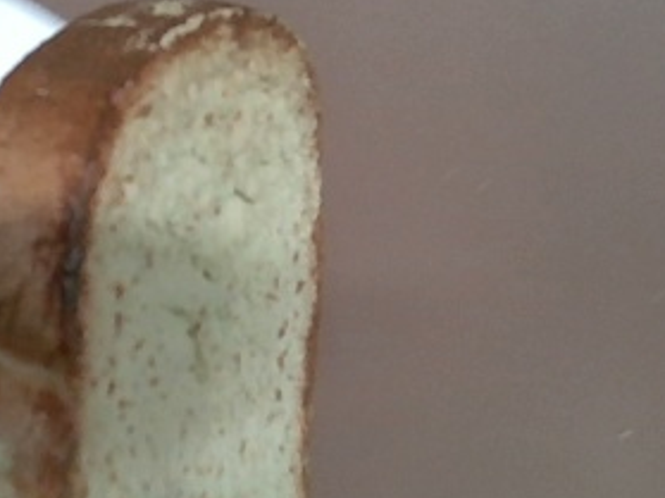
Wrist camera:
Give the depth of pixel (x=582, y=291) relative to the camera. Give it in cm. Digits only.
37.5

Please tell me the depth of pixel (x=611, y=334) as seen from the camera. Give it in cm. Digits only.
38.7

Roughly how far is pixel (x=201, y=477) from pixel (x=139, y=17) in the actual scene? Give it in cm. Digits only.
6.8

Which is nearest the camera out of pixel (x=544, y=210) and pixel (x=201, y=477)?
pixel (x=201, y=477)

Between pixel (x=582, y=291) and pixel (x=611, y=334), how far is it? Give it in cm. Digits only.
2.5

